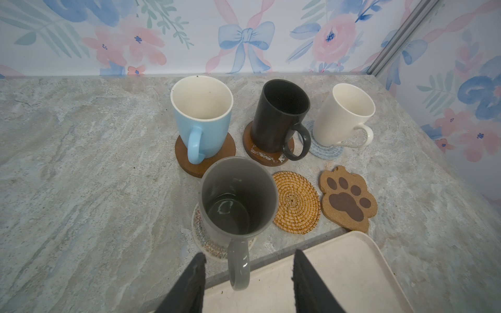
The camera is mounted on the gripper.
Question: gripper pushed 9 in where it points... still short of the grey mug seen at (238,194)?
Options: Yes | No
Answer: No

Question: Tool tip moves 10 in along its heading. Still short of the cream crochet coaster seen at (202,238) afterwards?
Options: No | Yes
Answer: No

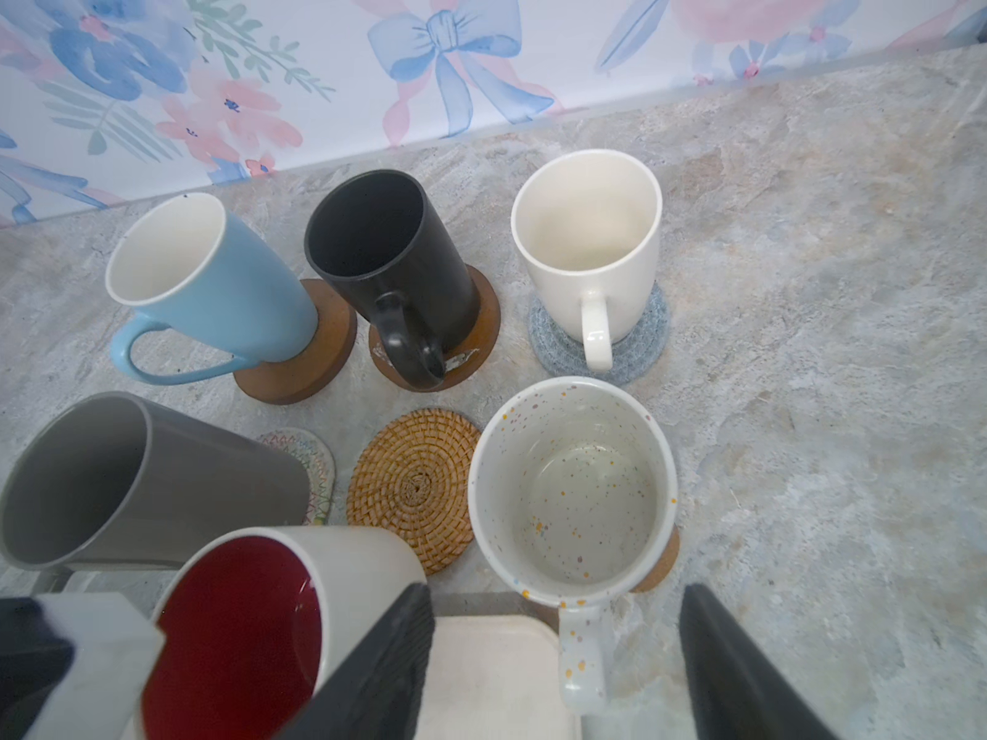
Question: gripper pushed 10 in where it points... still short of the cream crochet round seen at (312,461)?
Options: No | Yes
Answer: No

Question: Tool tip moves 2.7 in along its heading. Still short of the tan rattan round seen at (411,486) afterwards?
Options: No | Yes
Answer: Yes

